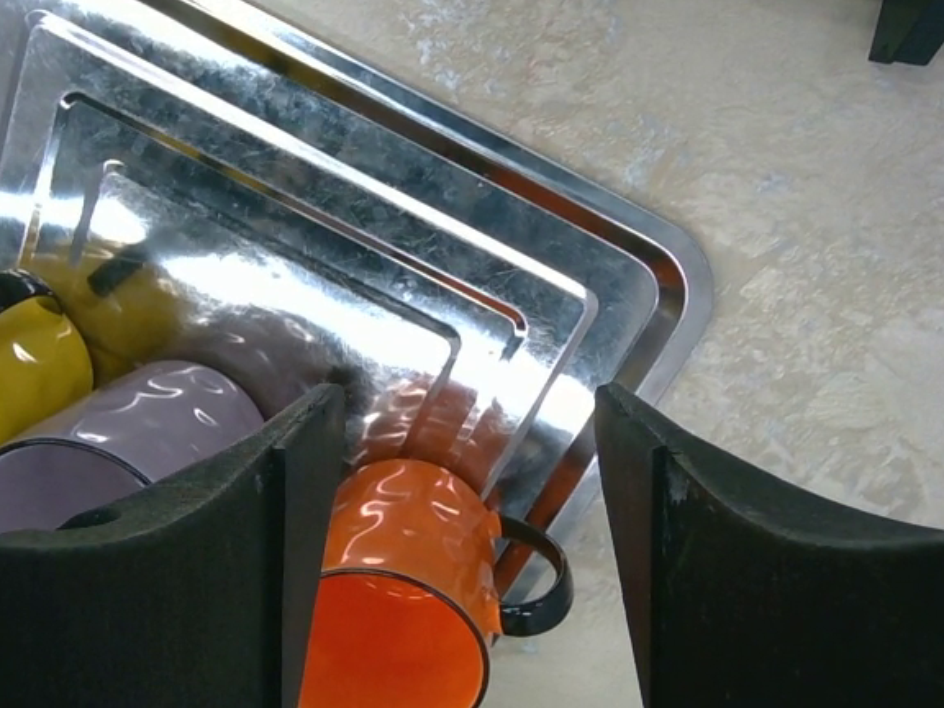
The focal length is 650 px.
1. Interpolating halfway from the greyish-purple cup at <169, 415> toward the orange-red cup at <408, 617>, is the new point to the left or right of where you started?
right
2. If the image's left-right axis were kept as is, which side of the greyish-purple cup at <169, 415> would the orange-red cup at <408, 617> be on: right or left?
right
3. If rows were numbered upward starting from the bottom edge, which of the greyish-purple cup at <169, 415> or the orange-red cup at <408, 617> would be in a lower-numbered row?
the orange-red cup
